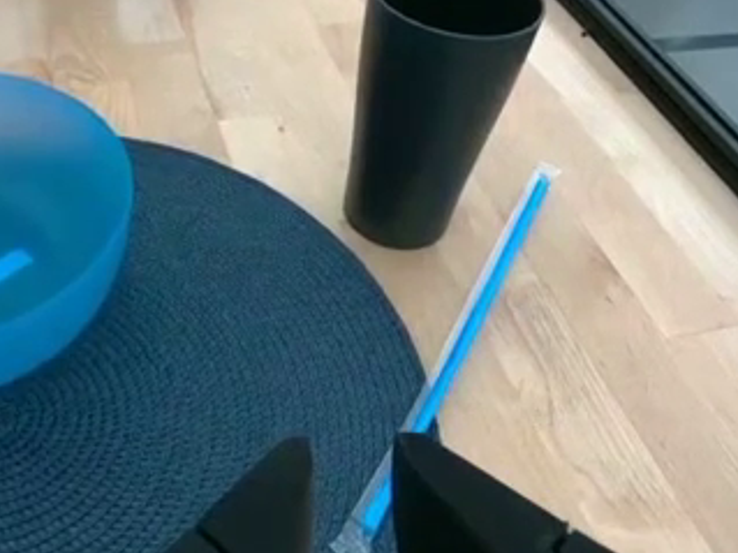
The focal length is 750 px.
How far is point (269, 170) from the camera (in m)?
0.433
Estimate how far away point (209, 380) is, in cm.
33.7
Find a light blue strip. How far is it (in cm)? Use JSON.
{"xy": [8, 264], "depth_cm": 36.8}
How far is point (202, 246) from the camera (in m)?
0.387
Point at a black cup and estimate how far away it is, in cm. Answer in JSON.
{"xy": [454, 8], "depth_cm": 35.6}
